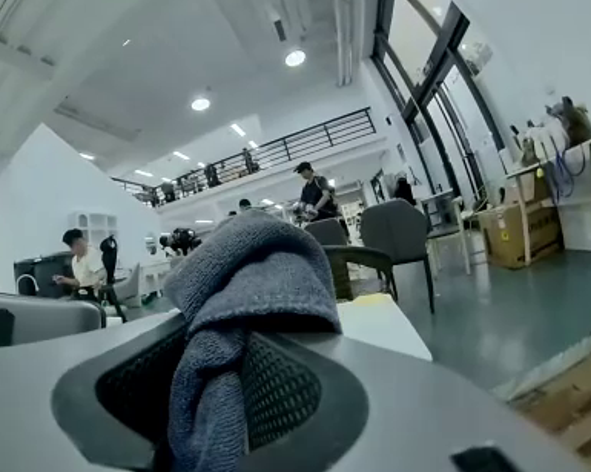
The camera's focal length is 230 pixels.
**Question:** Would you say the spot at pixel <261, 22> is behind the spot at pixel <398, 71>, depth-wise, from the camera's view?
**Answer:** No.

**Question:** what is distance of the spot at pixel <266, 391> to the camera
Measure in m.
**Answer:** Approx. 0.08 meters.

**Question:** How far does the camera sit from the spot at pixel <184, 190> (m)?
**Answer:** Approx. 6.02 meters.

